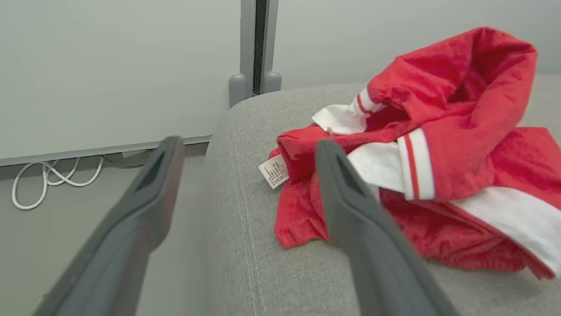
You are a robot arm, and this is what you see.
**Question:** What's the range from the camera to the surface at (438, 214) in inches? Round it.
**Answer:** 9 inches

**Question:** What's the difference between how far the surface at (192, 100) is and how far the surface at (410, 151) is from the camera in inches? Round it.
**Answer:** 20 inches

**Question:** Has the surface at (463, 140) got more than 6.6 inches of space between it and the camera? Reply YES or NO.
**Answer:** YES

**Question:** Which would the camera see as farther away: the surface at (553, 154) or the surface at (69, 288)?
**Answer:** the surface at (553, 154)

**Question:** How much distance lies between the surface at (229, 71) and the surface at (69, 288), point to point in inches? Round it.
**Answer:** 27 inches

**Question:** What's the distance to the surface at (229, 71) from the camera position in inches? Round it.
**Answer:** 28 inches

